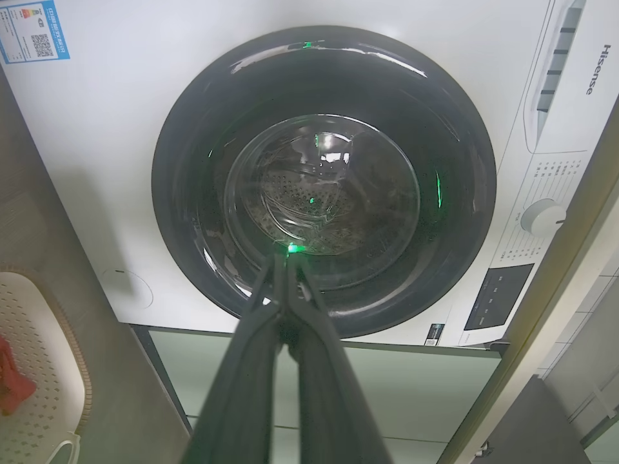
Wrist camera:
### Give the pixel coordinates of the machine door. It may not be in the frame, in which case answer 'null'.
(326, 180)

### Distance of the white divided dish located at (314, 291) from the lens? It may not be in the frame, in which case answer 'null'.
null

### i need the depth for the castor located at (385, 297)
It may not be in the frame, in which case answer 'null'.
null

### Estimate the distance between the camera and pixel (523, 254).
499mm.

